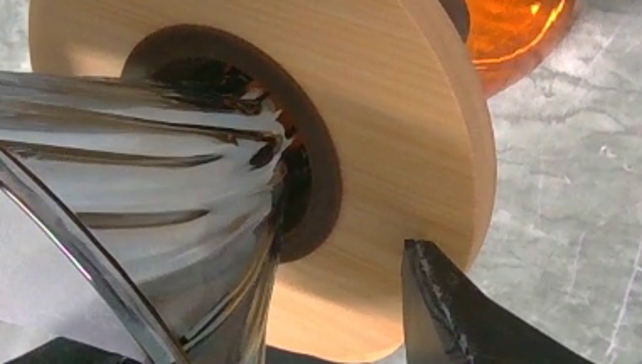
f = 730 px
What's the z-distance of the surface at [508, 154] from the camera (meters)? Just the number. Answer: 0.296
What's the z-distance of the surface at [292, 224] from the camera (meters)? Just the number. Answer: 0.168
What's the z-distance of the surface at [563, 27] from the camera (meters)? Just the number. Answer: 0.252
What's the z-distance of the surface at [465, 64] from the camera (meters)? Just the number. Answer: 0.133
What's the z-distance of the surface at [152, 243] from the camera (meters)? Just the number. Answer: 0.108
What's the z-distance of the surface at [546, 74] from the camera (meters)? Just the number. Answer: 0.270
